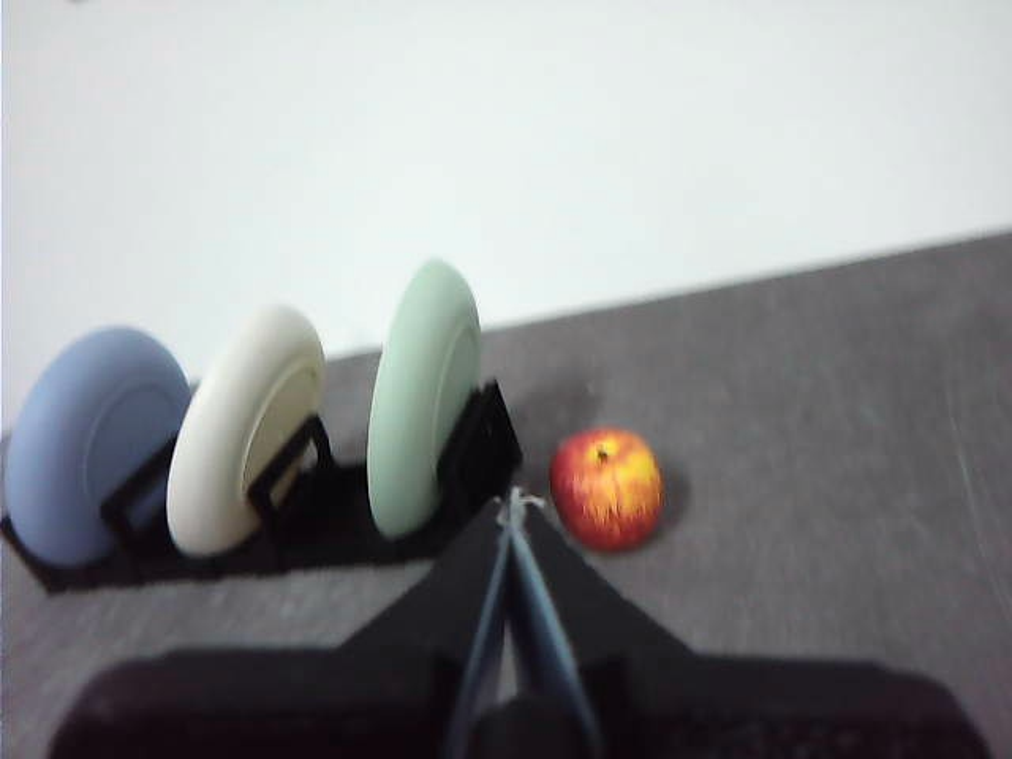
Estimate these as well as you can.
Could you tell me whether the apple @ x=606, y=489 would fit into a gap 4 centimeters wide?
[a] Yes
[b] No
[b]

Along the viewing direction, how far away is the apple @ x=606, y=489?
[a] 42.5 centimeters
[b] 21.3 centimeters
[a]

